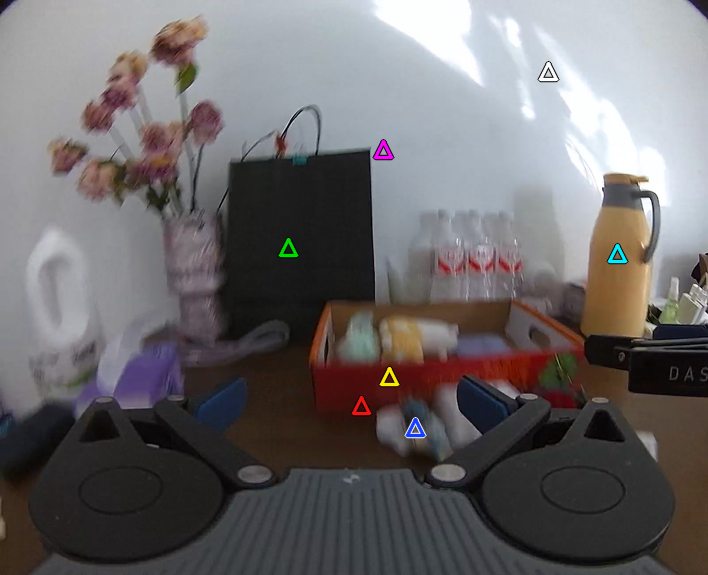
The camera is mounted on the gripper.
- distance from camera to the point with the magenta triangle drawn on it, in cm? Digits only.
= 58.8
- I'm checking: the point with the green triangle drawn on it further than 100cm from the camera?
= No.
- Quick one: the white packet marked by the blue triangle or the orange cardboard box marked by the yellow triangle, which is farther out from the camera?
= orange cardboard box
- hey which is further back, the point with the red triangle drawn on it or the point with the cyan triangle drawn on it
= point with the cyan triangle drawn on it
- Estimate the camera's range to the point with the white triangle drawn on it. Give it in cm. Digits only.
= 52.5
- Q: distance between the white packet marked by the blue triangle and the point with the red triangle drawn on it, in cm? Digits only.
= 7.8
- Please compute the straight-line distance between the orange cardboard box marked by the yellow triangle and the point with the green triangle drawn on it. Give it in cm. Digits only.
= 29.7
